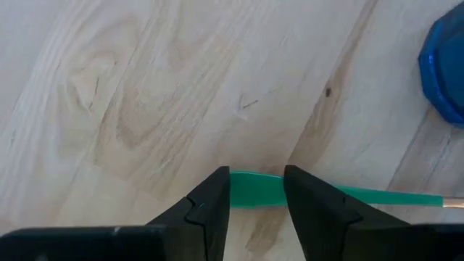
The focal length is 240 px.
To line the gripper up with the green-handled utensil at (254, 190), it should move 0.001 m left and 0.002 m down.
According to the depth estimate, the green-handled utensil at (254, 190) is 0.101 m from the camera.
